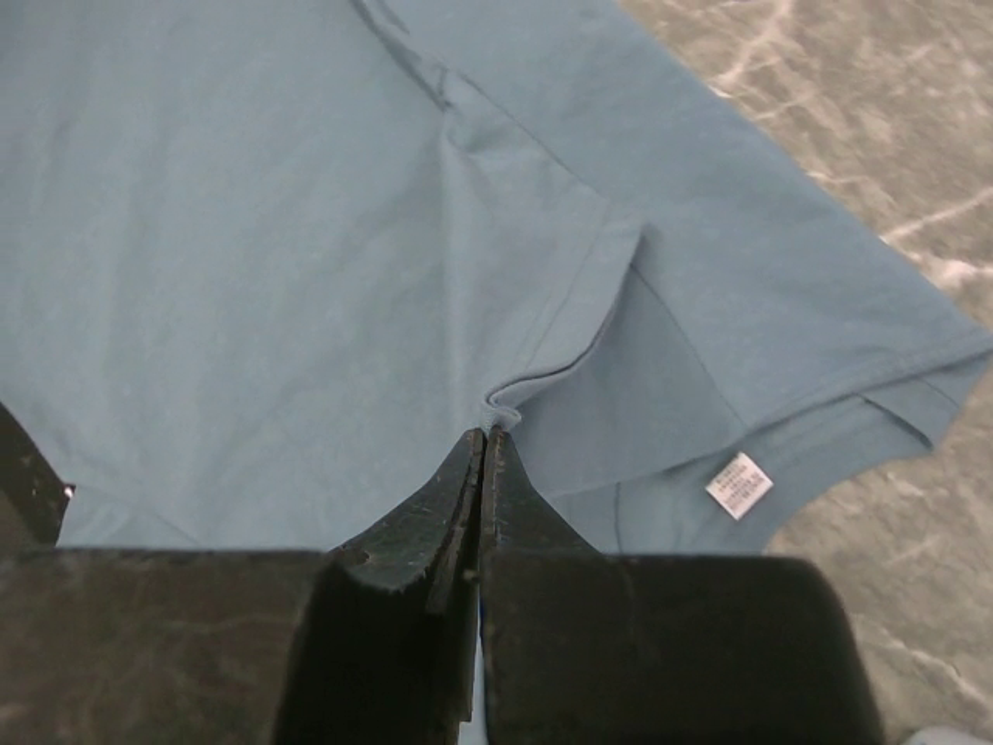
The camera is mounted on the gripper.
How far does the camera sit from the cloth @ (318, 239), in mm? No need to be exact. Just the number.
326
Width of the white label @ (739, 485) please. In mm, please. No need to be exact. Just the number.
25
